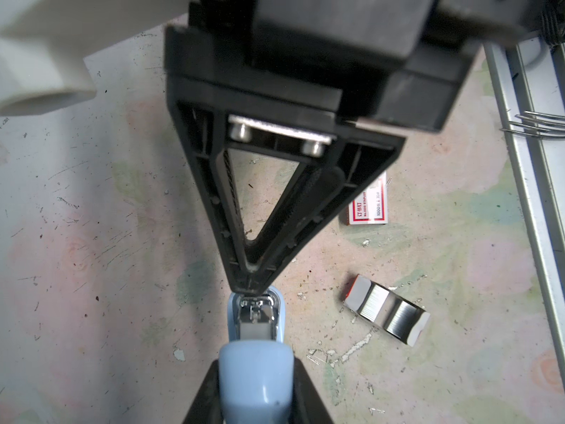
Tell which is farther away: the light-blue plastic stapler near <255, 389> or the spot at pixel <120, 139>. The spot at pixel <120, 139> is the more distant one.
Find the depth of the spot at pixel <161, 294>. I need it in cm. It's about 21.3 cm away.
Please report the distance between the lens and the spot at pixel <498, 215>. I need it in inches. 8.4 in or so.
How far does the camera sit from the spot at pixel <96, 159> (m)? 0.230 m or so.
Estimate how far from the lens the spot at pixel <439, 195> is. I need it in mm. Close to 217 mm.
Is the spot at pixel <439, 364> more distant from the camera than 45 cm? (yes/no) No.
